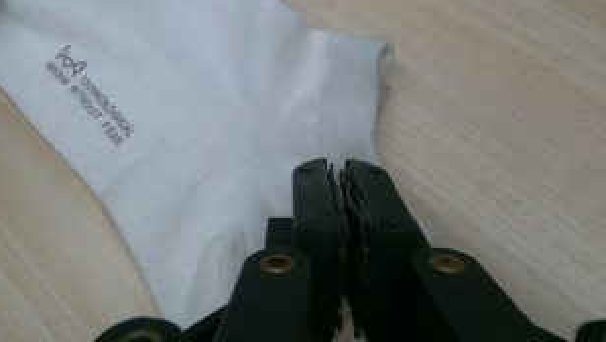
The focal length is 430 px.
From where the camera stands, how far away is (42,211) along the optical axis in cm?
12.5

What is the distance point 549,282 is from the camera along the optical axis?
0.342 ft

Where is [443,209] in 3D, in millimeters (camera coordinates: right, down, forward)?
(37, 10, 113)

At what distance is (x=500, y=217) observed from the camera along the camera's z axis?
0.111 m

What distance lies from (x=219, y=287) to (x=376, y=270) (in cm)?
3.7

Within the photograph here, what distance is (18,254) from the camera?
0.398 ft

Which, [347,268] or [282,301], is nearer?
[282,301]

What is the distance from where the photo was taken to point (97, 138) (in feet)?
0.427

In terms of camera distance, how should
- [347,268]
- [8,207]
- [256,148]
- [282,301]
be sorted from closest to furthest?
1. [282,301]
2. [347,268]
3. [256,148]
4. [8,207]

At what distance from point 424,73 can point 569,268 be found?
6.5cm

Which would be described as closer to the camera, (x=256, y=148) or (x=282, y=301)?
(x=282, y=301)

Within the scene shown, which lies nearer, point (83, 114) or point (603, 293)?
point (603, 293)

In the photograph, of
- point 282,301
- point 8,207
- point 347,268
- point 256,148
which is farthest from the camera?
point 8,207

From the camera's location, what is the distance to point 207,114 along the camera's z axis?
12.8cm

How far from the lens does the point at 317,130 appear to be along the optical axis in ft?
0.341

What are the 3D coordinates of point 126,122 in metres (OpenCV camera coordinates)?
(-0.054, -0.015, 0.130)

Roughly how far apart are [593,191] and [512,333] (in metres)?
0.076

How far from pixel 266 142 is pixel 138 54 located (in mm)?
61

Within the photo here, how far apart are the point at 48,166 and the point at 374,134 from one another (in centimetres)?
9.9

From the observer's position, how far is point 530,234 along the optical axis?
10.9 cm

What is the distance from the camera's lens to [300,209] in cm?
7.9

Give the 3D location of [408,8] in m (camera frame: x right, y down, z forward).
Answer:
(0.033, -0.052, 0.136)

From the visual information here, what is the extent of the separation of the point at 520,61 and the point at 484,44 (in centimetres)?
1.1
